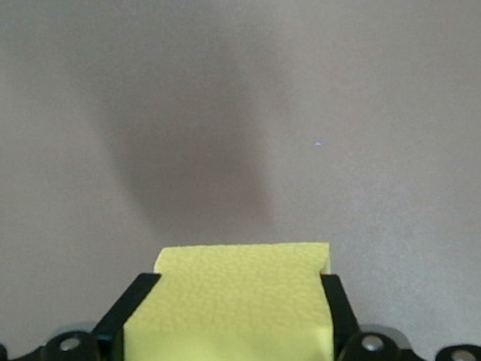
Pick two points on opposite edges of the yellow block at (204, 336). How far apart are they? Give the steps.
True size ≈ 5.5 cm
Endpoints: (125, 336), (331, 336)
Apparent size = 331 − 125 = 206 px
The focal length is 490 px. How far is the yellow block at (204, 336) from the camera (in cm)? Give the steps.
Depth = focal length × true size ÷ apparent size = 490 × 5.5 ÷ 206 = 13.1 cm
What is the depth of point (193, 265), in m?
0.16
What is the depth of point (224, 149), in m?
0.27
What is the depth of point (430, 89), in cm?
26.2
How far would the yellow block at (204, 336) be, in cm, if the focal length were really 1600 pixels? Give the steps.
Depth = focal length × true size ÷ apparent size = 1600 × 5.5 ÷ 206 = 42.7 cm
